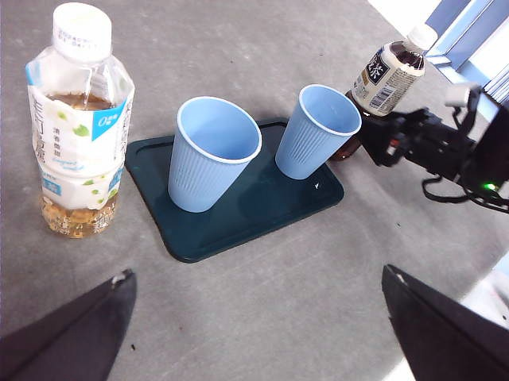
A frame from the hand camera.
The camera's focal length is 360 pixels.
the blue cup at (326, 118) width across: 7.0 centimeters.
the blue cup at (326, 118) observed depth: 48.3 centimeters.
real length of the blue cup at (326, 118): 12.3 centimeters.
